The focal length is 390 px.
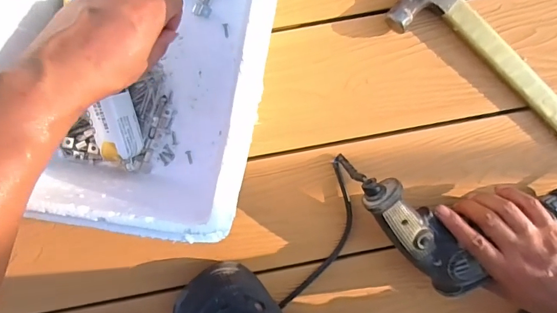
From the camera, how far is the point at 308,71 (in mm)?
471

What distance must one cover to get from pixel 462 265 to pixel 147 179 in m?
0.367

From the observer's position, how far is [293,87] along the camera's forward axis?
1.550 ft

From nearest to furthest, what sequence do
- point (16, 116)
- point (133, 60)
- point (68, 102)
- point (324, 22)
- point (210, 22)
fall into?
point (16, 116) < point (68, 102) < point (133, 60) < point (210, 22) < point (324, 22)

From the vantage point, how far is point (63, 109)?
10.34 inches

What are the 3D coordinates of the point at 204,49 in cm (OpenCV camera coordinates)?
(-8.4, -12.1, 43.4)

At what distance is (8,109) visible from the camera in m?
0.239

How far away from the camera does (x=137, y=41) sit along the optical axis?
0.965 ft

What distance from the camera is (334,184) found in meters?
0.499

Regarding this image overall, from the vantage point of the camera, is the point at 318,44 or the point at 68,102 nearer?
the point at 68,102

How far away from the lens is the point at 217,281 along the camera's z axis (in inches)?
17.69

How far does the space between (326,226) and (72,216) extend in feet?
1.005

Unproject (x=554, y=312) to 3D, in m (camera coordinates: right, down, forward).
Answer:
(0.276, 0.156, 0.431)

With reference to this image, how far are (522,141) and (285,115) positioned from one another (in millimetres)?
300

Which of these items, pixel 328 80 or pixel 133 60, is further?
pixel 328 80

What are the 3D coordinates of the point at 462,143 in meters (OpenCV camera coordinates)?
(0.228, -0.017, 0.518)

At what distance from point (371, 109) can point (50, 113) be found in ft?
1.192

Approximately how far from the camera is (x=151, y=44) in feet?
1.017

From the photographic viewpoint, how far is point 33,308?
489 millimetres

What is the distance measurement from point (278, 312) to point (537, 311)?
10.76 inches

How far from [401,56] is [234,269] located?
32.3cm

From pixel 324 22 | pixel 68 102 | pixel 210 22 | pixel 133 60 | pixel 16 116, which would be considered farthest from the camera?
pixel 324 22

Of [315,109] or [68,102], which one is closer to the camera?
[68,102]
